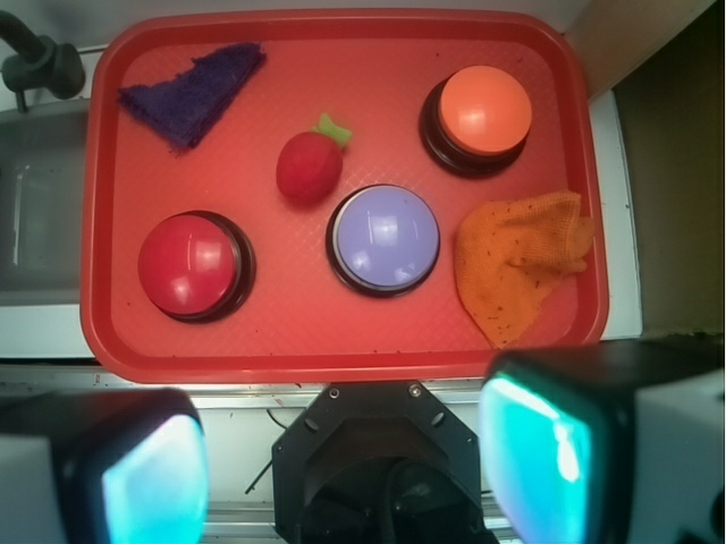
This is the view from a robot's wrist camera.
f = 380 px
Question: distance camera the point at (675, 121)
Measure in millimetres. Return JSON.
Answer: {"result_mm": 262}

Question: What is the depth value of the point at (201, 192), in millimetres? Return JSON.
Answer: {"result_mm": 297}

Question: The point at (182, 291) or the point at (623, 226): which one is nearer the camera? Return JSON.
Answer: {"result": "point at (182, 291)"}

